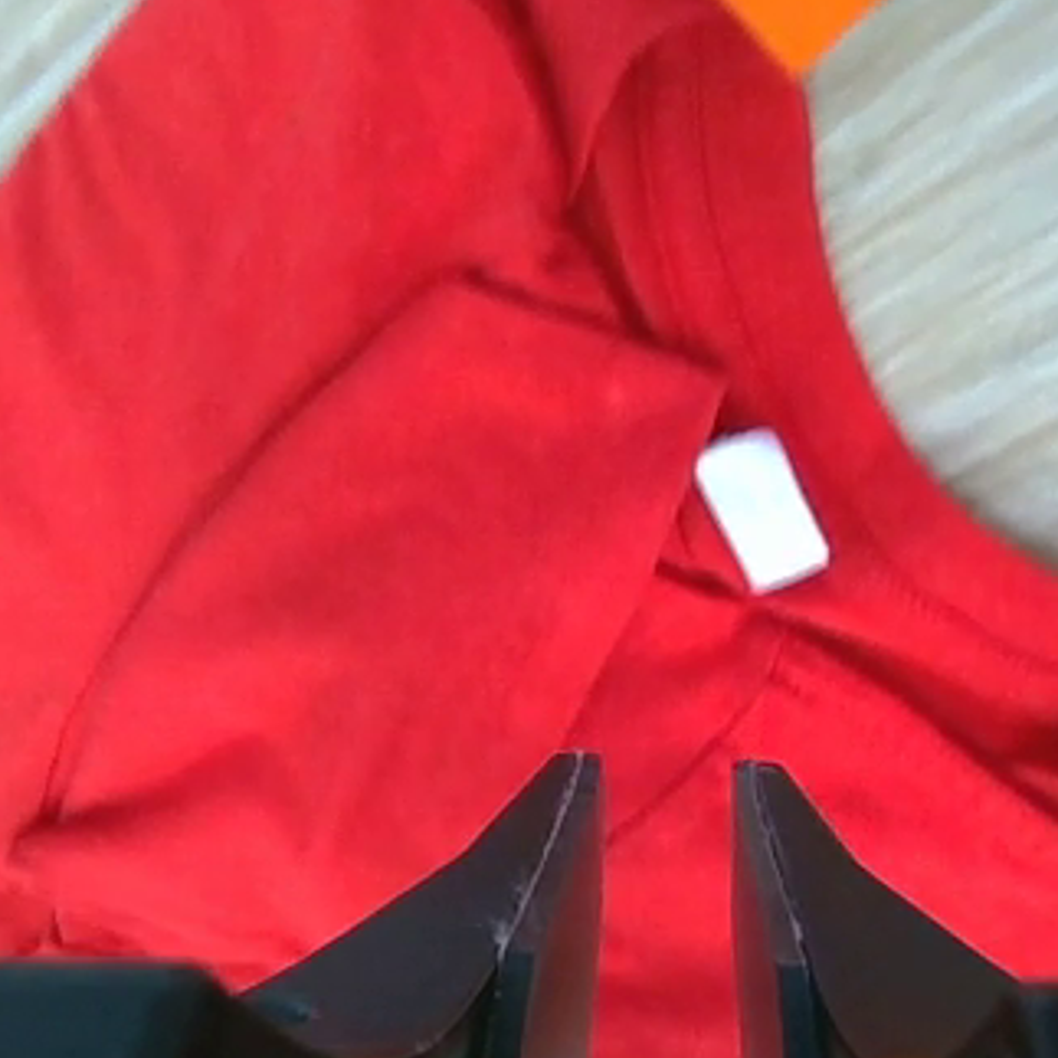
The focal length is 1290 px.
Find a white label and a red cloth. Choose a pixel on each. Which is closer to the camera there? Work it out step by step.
White label: pixel (748, 473), depth ~ 22.2 cm
Red cloth: pixel (244, 506), depth ~ 25.6 cm
Depths: 22.2 < 25.6
Closer to the camera: white label
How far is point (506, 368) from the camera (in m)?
0.231
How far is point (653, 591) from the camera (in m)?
0.243
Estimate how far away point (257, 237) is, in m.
0.241
